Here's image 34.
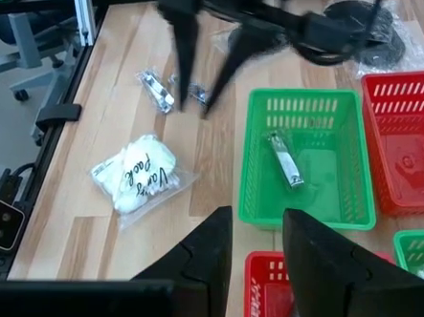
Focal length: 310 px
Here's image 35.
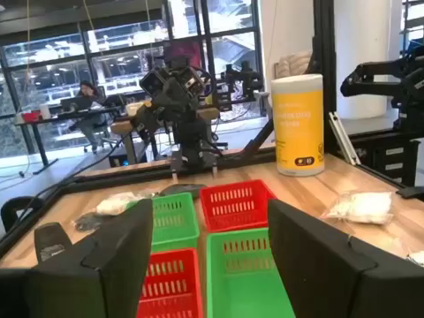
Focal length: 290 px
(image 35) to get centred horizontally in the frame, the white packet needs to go left.
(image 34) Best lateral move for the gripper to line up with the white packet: left.
